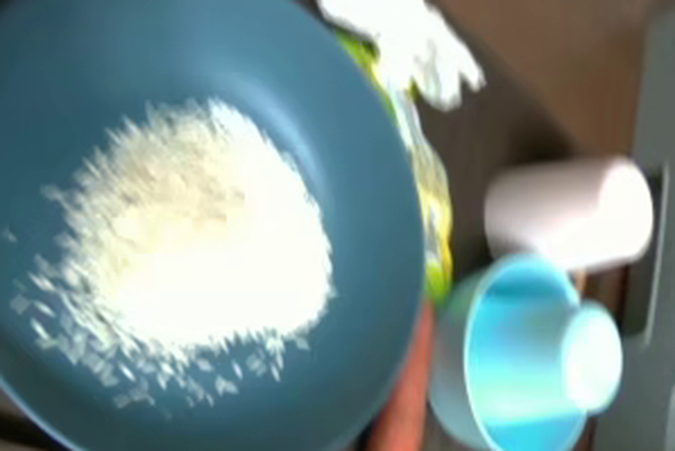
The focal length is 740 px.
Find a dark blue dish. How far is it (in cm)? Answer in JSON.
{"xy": [139, 28], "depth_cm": 29.5}
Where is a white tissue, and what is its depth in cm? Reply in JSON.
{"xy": [370, 3], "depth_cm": 36.8}
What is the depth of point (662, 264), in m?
0.558
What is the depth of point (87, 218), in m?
0.283
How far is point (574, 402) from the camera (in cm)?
38.6
